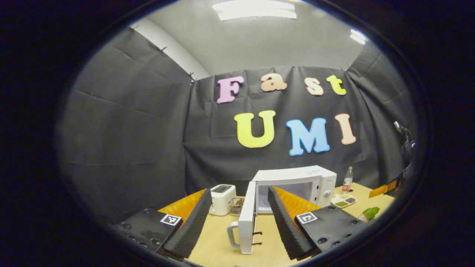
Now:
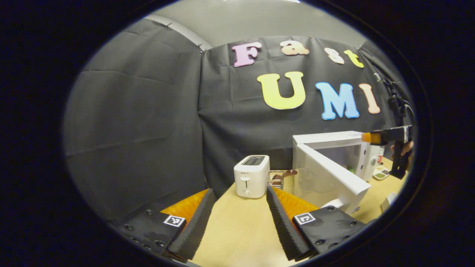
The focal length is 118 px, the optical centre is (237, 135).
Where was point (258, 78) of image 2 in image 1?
[235, 117]
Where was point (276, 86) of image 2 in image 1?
[249, 125]
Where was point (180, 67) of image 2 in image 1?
[171, 101]
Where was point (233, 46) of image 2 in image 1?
[219, 80]
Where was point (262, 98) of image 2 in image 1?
[236, 136]
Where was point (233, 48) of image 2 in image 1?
[219, 82]
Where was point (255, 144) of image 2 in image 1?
[228, 174]
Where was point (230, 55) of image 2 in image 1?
[215, 89]
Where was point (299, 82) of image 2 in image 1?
[270, 121]
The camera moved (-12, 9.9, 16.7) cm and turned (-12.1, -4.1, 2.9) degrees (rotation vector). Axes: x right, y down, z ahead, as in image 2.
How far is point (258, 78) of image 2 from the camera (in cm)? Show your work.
In image 1: (235, 117)
Lens distortion: too large to triangulate
Estimated depth ≈ 80.7 cm
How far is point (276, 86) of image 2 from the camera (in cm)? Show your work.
In image 1: (249, 125)
Lens distortion: too large to triangulate
Estimated depth ≈ 76.2 cm
